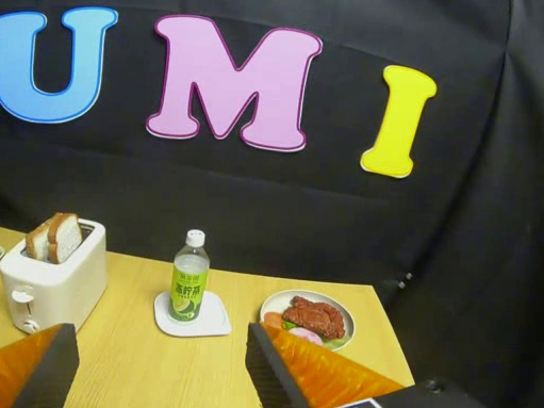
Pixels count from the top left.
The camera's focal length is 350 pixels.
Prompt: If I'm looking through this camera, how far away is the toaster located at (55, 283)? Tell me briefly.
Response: It's about 42.2 centimeters away.

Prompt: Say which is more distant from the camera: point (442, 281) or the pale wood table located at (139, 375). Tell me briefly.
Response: Point (442, 281) is the farther one.

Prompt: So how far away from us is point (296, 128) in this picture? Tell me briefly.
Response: I'd say 73.2 centimeters.

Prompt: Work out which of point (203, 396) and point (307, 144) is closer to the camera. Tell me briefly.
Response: The nearer one is point (203, 396).

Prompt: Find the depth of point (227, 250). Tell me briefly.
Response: I'd say 84.7 centimeters.

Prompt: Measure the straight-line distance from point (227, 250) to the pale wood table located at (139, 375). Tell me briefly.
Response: ~43.8 centimeters

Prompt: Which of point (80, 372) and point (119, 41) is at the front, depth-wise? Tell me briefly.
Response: Point (80, 372) is nearer the lens.

